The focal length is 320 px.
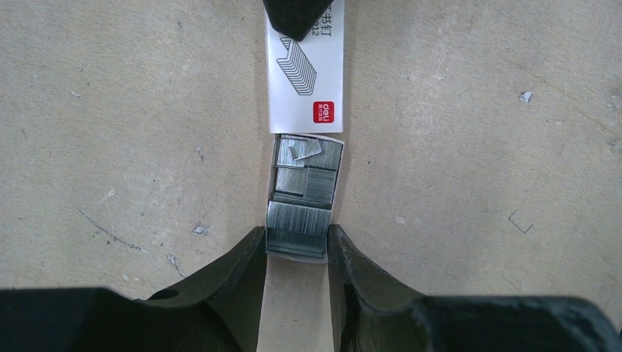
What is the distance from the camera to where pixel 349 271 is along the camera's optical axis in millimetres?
89

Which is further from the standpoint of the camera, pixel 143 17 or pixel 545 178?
pixel 545 178

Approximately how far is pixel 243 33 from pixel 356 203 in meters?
0.091

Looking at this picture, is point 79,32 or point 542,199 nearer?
point 79,32

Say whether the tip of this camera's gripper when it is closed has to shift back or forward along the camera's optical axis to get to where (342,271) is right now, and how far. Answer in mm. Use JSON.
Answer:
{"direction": "back", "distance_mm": 58}

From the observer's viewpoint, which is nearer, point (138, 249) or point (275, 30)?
point (275, 30)

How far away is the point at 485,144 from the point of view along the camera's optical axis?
5.86 inches

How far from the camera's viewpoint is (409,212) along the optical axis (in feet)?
0.502

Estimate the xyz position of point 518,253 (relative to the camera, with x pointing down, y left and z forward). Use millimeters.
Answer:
(38, -104, 160)

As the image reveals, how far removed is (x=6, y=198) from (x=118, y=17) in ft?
0.317

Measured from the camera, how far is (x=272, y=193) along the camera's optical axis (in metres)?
0.140

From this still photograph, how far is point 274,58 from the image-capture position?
0.122 meters

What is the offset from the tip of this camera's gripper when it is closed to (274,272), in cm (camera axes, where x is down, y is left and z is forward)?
(2.1, 1.3, 0.7)

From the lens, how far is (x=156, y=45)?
13.4cm

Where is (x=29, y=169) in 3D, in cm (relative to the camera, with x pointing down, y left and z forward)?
(-0.4, 12.9, 14.1)

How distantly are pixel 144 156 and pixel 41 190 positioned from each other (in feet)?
0.164

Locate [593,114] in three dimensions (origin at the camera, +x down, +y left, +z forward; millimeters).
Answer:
(-31, -132, 149)

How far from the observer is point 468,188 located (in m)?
0.152

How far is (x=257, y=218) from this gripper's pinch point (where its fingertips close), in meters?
0.021

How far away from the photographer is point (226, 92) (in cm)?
13.9

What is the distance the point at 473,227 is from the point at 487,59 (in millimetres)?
80

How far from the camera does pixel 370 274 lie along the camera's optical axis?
3.42 inches

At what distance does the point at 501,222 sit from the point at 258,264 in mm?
125

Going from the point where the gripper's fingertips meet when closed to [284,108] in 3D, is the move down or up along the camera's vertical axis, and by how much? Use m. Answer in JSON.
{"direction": "up", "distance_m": 0.053}

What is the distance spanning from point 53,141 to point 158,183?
4.9 cm
